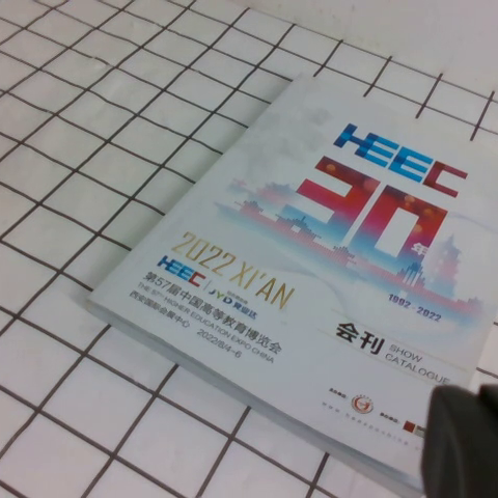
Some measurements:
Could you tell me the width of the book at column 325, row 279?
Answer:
215mm.
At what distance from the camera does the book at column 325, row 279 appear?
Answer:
407mm.
